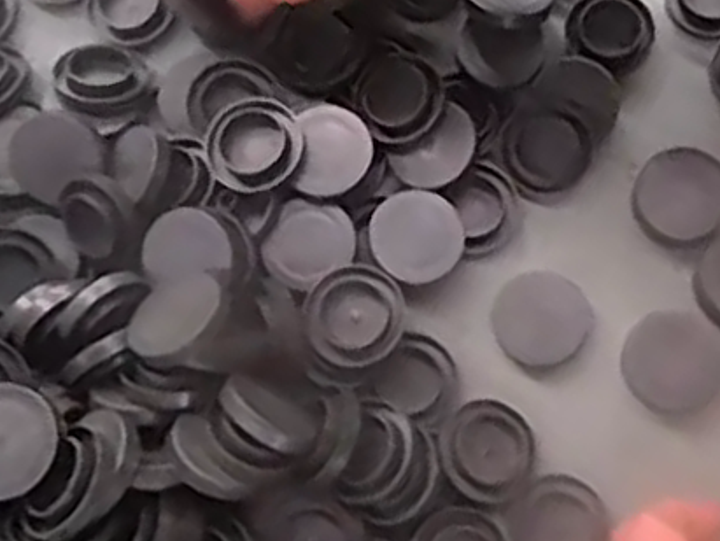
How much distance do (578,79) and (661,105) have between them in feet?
0.111

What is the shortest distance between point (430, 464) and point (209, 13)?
17.4 cm

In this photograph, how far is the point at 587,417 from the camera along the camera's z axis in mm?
376

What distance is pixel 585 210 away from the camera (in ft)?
1.274

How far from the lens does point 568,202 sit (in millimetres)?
389

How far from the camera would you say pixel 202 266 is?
1.201 ft

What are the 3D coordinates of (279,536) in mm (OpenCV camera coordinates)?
(-26, 89, 379)

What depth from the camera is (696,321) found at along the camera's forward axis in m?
0.375

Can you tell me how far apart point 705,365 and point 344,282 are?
0.127 metres

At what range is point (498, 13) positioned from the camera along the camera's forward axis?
0.388 metres

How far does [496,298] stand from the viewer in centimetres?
38.4

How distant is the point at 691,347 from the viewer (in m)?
0.374

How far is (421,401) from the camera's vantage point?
382 mm

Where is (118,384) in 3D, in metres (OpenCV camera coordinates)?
(-0.076, 0.036, 0.362)

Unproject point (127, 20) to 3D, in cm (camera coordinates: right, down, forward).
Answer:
(-8.6, -9.4, 41.6)

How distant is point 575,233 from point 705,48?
86 millimetres

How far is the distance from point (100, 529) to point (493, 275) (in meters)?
0.152

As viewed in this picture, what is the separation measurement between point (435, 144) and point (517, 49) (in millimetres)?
49
